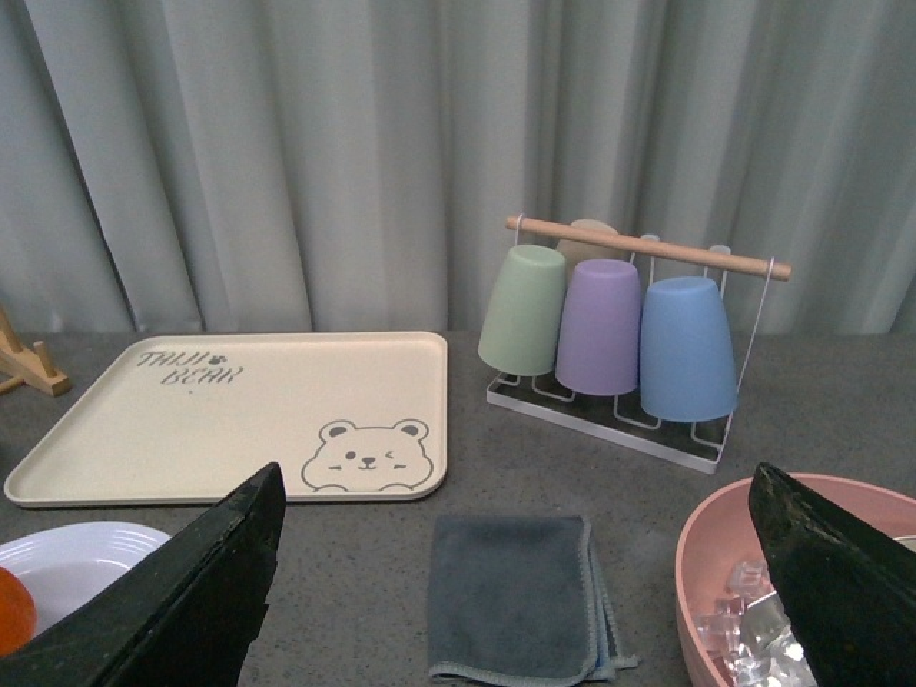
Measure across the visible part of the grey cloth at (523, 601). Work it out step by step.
True size ≈ 12.2 cm
Endpoints: (428, 601), (608, 601)
Apparent size = 608 - 428 = 180 px
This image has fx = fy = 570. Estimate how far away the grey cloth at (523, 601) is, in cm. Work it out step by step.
Depth = focal length × true size / apparent size = 570 × 12.2 / 180 = 38.6 cm
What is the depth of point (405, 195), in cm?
64.4
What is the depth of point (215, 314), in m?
0.733
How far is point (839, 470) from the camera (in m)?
0.505
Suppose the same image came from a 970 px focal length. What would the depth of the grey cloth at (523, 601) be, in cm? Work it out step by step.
Depth = focal length × true size / apparent size = 970 × 12.2 / 180 = 65.7 cm
